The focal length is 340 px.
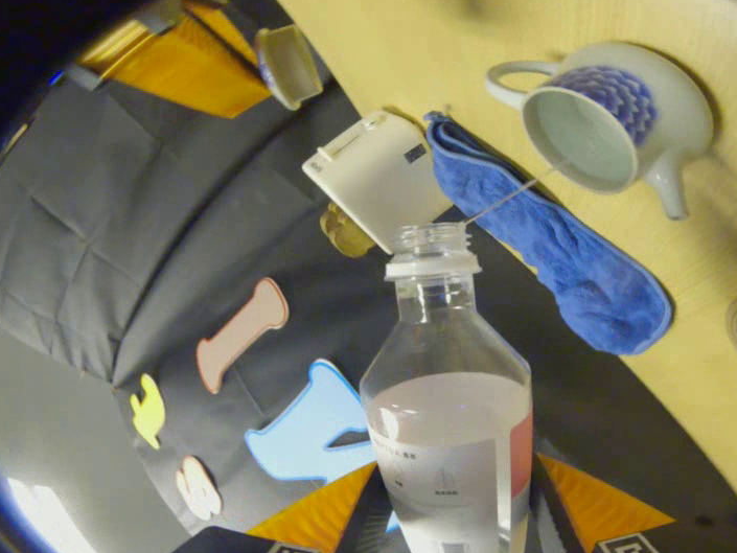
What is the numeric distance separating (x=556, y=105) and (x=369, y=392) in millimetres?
158

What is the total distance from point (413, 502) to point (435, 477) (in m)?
0.020

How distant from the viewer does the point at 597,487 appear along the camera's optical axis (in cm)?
7.4

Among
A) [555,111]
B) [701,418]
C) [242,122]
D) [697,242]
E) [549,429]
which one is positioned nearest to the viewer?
[555,111]

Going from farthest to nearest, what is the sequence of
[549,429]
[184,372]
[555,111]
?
[184,372] → [549,429] → [555,111]

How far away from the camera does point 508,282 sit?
1.691ft

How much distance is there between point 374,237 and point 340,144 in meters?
0.180

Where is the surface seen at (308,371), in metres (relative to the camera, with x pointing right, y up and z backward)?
(-0.120, -0.200, -0.609)

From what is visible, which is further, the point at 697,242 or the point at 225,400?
the point at 225,400

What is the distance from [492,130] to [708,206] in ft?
0.727

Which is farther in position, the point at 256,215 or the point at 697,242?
the point at 256,215

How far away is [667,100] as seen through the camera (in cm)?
7.2

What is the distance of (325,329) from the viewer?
2.048ft

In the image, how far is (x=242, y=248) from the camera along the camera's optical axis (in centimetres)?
75.5

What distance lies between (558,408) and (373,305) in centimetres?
37.2

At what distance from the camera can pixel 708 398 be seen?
212mm

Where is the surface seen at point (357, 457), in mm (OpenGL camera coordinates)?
(-37, -356, -511)

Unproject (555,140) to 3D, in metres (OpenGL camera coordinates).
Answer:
(0.087, 0.081, -0.135)

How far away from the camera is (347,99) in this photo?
544 mm

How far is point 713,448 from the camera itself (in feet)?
0.755

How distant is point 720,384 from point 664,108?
0.337 m

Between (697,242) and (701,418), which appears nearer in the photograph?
(697,242)

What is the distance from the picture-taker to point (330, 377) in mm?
585
